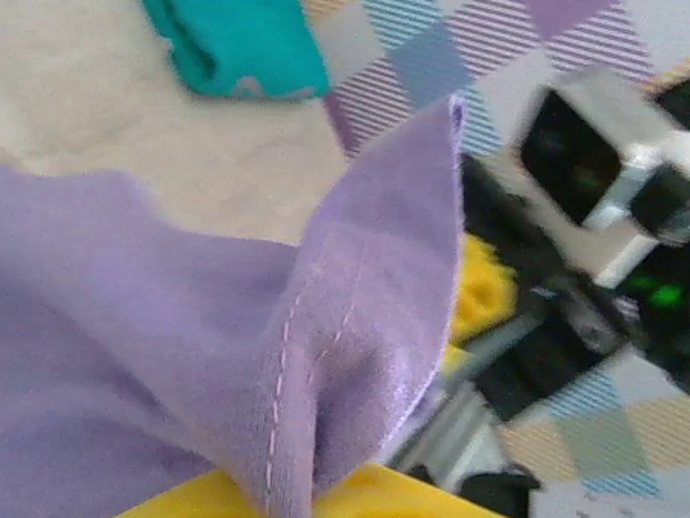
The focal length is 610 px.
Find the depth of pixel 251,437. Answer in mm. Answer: 71 mm or so.
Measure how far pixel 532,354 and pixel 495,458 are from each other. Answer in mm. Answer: Roughly 622 mm.
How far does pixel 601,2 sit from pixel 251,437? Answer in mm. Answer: Close to 731 mm.
